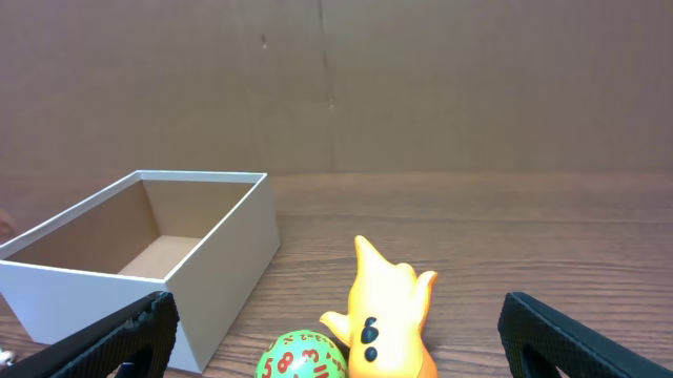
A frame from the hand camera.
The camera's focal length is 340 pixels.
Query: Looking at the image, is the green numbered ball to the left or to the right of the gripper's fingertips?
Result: left
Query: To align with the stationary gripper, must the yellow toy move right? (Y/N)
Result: N
